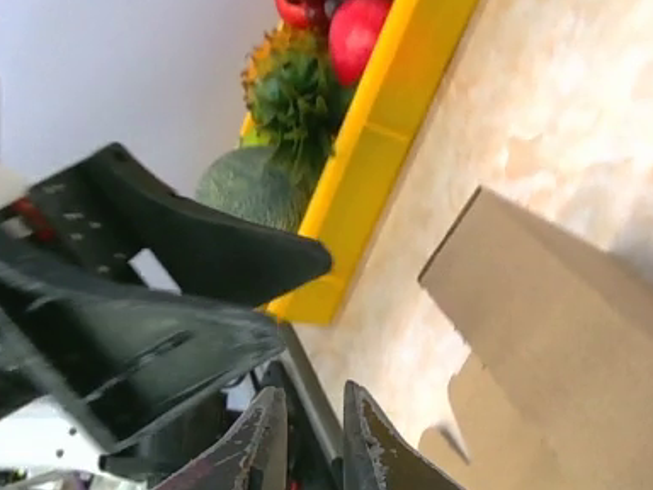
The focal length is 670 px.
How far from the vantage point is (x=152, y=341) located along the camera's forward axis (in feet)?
0.79

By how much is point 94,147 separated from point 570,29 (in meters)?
0.50

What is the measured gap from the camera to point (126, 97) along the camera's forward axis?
0.70 metres

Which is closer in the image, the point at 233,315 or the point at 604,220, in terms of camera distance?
the point at 233,315

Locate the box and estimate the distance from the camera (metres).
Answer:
[604,373], 0.200 metres

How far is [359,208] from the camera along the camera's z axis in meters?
0.52

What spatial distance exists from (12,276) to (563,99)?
30.7 centimetres

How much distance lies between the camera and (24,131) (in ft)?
2.24

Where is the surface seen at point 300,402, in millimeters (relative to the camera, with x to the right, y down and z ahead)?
(-22, 134, 557)

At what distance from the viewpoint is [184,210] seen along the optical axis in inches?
11.85

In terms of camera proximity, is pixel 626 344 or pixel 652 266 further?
pixel 652 266

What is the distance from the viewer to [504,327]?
0.800ft

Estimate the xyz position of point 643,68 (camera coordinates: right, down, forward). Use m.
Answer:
(0.160, -0.088, 0.342)

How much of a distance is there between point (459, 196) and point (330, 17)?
0.19 meters

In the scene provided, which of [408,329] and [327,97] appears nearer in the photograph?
[408,329]

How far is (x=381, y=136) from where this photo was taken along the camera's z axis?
501 mm

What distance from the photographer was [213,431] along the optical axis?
49.2 centimetres

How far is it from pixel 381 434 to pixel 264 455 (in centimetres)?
2.1
